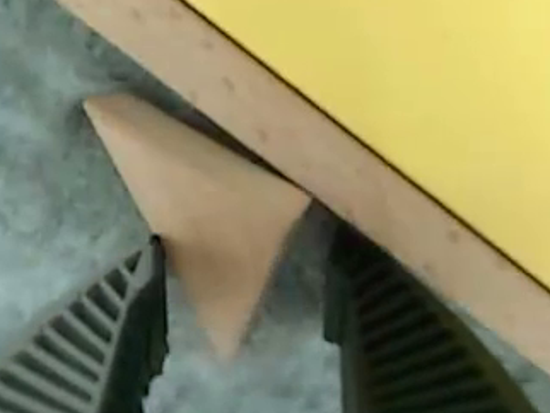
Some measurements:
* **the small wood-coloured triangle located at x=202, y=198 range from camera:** 11.4 cm
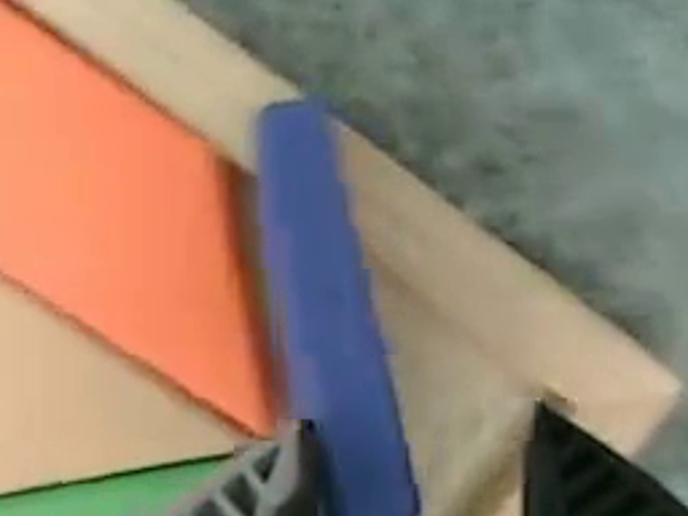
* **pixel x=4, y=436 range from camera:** 13.9 cm
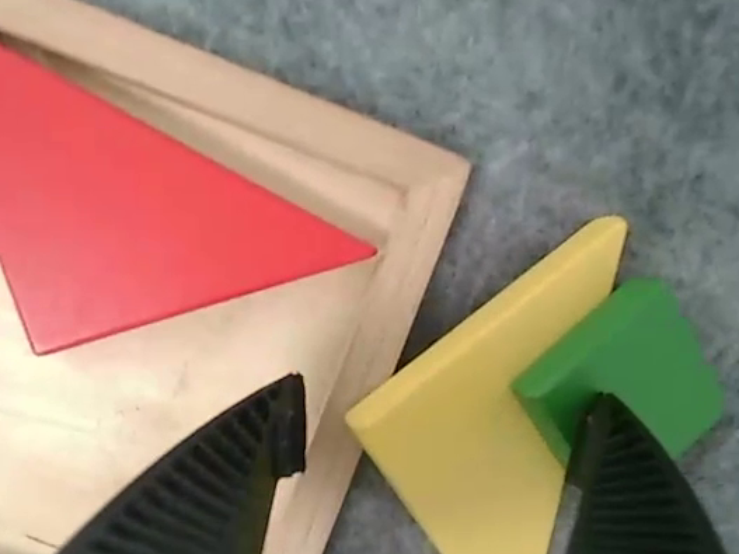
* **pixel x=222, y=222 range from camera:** 12.1 cm
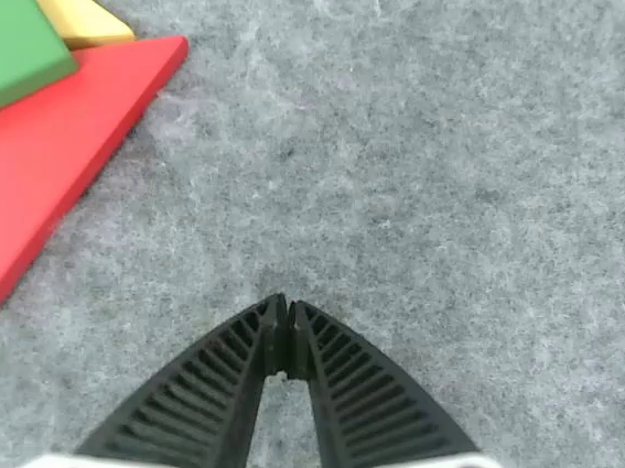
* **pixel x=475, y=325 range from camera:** 15.2 cm
